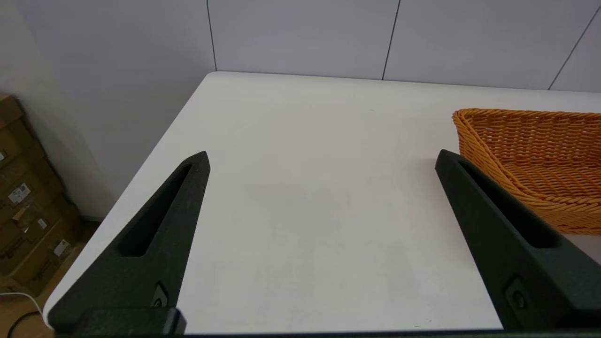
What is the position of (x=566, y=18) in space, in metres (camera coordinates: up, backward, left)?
(0.319, -0.621, -0.539)

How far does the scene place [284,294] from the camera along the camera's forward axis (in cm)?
29.9

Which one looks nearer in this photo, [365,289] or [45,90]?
[365,289]

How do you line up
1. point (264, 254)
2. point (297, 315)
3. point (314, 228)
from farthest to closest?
point (314, 228) > point (264, 254) > point (297, 315)

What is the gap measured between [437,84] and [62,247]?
1310mm

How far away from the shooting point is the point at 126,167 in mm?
933

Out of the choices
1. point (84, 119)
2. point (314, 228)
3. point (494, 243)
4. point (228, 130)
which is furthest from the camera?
point (84, 119)

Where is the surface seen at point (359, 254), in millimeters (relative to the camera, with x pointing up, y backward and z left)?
(-91, -341, -61)

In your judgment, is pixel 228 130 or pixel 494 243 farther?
pixel 228 130

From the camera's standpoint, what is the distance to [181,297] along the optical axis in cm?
28.9

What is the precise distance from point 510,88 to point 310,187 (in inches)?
24.21

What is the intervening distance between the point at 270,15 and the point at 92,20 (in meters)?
0.392

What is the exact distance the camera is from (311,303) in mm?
293

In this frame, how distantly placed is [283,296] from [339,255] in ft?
0.256

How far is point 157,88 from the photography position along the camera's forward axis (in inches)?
29.47

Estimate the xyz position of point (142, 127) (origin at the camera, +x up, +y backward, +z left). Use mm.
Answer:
(126, -830, 447)

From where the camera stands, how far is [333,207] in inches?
15.43

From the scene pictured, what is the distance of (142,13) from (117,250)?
0.734 m

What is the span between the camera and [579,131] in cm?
45.0

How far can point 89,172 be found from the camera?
95.8 cm

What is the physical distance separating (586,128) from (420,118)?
0.242 m

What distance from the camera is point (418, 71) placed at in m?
0.700

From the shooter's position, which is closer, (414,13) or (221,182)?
(221,182)
